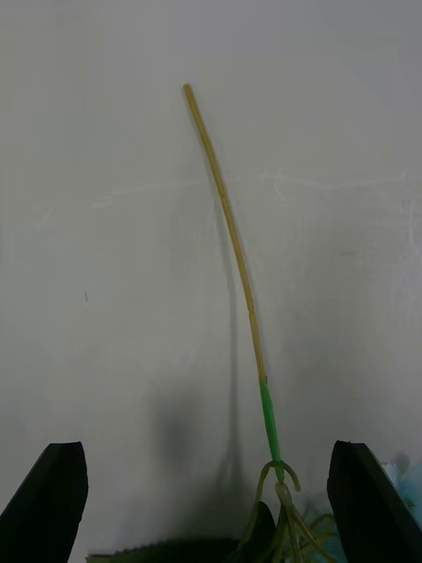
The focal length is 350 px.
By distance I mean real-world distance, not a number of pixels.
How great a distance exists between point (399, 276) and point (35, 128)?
0.587 feet

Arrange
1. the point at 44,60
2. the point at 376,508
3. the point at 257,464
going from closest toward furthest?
the point at 376,508 < the point at 44,60 < the point at 257,464

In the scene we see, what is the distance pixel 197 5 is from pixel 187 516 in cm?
23.7

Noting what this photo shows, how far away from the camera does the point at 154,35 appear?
0.147m

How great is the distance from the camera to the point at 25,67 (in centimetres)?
14.5

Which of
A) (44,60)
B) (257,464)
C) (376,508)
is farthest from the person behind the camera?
(257,464)

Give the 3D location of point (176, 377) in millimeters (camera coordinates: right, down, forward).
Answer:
(-15, 45, 162)

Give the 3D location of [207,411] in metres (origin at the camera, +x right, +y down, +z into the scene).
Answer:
(-0.001, 0.062, 0.165)

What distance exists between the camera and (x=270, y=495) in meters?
0.171

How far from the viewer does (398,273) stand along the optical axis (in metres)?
0.165

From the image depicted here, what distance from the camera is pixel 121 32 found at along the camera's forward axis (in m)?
0.146

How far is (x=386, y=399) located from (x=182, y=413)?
10.1 centimetres

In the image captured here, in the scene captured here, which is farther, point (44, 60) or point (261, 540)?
point (261, 540)

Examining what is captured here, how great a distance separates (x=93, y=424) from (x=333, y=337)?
0.121m

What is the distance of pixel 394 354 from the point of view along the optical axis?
0.553 feet

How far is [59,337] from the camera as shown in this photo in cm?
15.7

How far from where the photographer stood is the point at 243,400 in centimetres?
16.6

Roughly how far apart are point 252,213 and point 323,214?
0.108 feet

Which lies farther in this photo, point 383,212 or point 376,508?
point 383,212

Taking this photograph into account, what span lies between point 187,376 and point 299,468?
7.4 centimetres

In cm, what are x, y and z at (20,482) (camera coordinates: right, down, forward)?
(-8.9, 9.5, 16.1)

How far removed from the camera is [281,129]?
6.08 inches

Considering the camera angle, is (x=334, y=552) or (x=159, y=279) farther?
(x=334, y=552)
